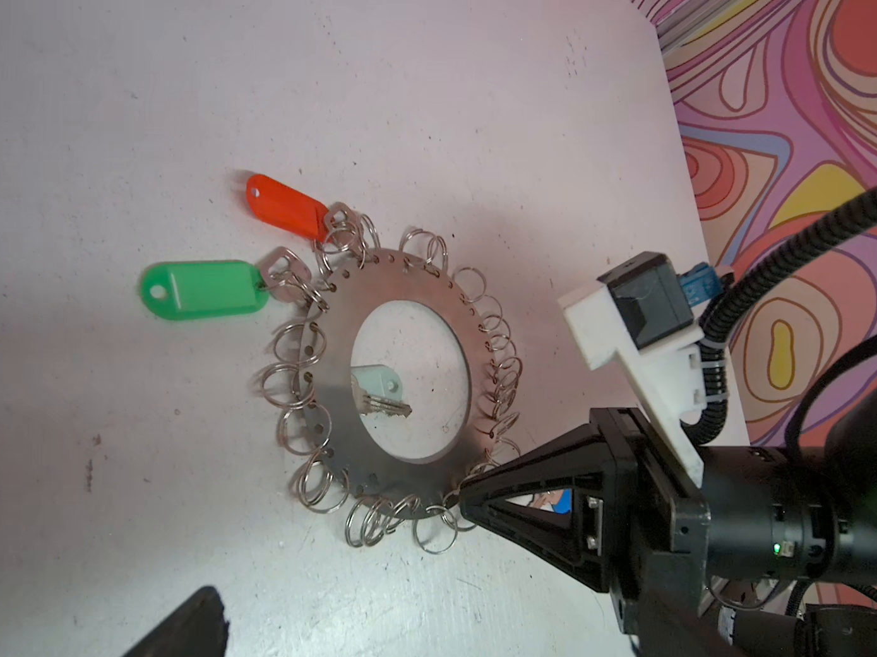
**Question:** Sliding the pale mint tag at (x=378, y=387) straight sideways in the image until it meets the green tag at (x=204, y=289), which direction would it travel: right or left?
**Answer:** left

**Question:** If the green tag at (x=204, y=289) were pushed to the left in the image, would it end up nearer the photo's centre?
**Answer:** no

**Question:** Scrolling through this picture from its lower end, which of the red-orange tag at (x=286, y=207) or the pale mint tag at (x=378, y=387) do you come across first?
**Answer:** the pale mint tag

